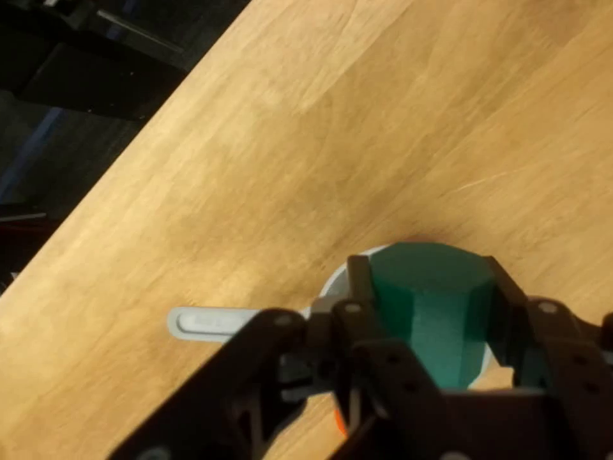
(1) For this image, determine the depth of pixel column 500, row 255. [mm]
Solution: About 265 mm.
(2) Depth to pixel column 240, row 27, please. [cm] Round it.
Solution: I'd say 29 cm.
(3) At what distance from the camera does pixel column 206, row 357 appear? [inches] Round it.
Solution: I'd estimate 13 in.
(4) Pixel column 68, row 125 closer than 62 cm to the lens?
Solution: no
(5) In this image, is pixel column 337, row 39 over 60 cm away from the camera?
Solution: no
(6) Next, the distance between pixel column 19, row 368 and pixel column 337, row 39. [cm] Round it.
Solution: Looks like 33 cm.
